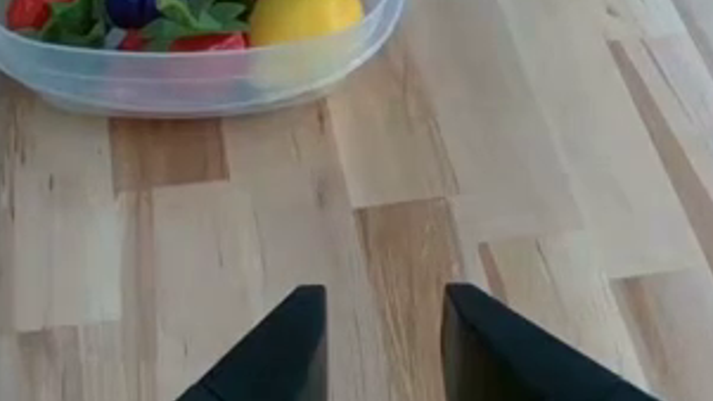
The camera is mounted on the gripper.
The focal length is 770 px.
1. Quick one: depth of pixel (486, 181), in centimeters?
31.1 cm
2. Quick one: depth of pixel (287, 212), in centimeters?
29.1 cm
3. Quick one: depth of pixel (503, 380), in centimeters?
8.0 cm
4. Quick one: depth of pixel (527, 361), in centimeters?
8.0 cm
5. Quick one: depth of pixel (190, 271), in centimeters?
27.3 cm
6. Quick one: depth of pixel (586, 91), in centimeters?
34.1 cm
